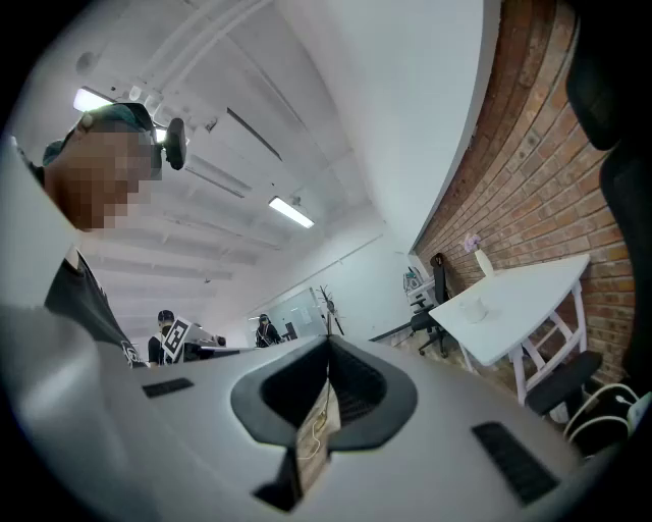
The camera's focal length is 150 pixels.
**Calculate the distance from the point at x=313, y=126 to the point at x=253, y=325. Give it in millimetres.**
approx. 5326 millimetres

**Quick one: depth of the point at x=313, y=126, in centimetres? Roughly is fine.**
approx. 170 centimetres

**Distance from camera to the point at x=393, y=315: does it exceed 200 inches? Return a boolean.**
false

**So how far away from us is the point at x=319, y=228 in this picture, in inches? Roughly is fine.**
approx. 167 inches

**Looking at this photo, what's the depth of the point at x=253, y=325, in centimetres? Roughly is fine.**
approx. 452 centimetres

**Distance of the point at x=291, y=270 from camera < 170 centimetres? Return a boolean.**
false

